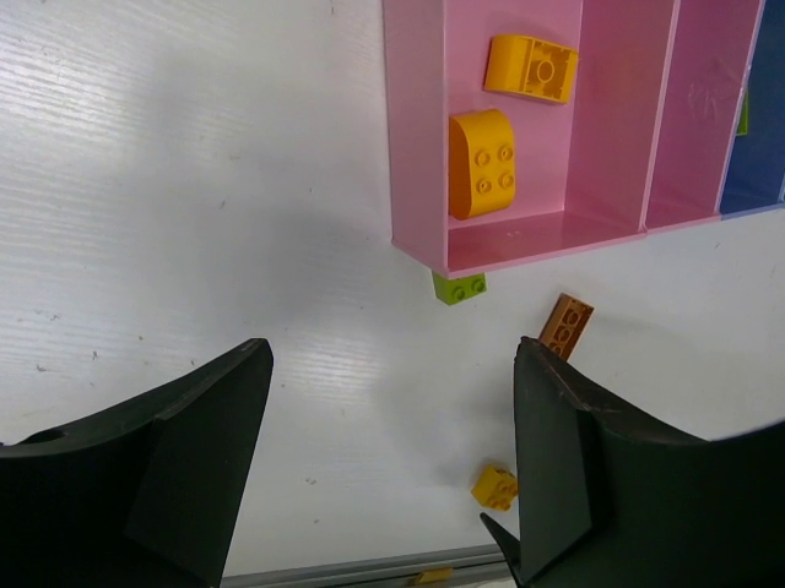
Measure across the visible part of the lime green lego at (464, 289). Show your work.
Real size ~ 3.5 cm
Edge pixels: (435, 288), (485, 290)
Apparent size = sqrt((485 - 435)**2 + (290 - 288)**2) = 50 px
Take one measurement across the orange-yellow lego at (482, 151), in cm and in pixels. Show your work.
Real size ~ 5.9 cm
Edge pixels: (482, 112), (482, 213)
Apparent size = 213 - 112 = 101 px
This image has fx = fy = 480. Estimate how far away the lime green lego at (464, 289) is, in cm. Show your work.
Distance from the camera = focal length * real size / apparent size = 480 * 3.5 / 50 = 33.6 cm
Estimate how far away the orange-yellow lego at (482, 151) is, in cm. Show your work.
Distance from the camera = focal length * real size / apparent size = 480 * 5.9 / 101 = 28.0 cm
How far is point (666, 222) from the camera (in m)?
0.326
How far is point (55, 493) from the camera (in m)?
0.064
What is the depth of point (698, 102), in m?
0.332
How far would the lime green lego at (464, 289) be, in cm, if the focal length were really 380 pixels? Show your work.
Distance from the camera = focal length * real size / apparent size = 380 * 3.5 / 50 = 26.6 cm
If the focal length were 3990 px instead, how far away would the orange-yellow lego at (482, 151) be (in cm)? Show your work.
Distance from the camera = focal length * real size / apparent size = 3990 * 5.9 / 101 = 233.1 cm
